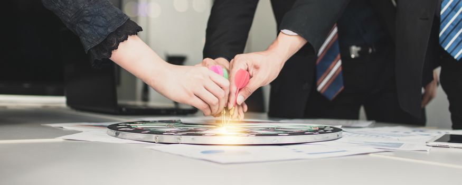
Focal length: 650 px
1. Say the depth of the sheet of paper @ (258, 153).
~948 mm.
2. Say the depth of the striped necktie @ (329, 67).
~1745 mm.
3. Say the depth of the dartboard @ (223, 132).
~1079 mm.
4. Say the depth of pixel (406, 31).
~1474 mm.
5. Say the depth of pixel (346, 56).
~1744 mm.
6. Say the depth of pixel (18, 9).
~2426 mm.
